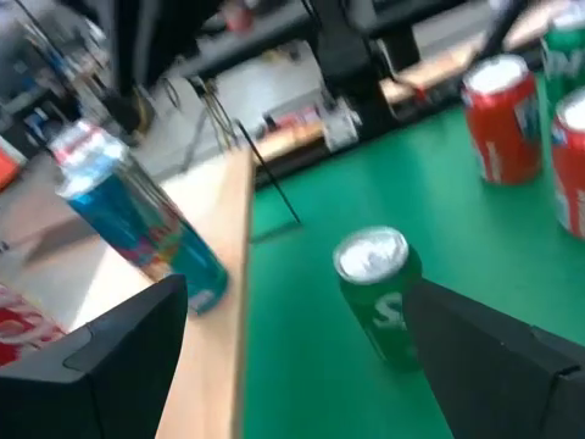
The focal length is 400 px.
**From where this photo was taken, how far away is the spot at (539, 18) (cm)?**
From the viewpoint of this photo, the spot at (539, 18) is 66.3cm away.

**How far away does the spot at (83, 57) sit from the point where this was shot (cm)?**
The distance between the lens and the spot at (83, 57) is 415.3cm.

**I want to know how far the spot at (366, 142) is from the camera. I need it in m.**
Seen from the camera, the spot at (366, 142) lies at a depth of 0.646m.

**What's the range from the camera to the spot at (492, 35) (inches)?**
The spot at (492, 35) has a depth from the camera of 21.9in.

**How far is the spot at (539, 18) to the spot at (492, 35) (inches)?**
The straight-line distance between the spot at (539, 18) and the spot at (492, 35) is 7.0in.

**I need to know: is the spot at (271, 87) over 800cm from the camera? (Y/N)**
N

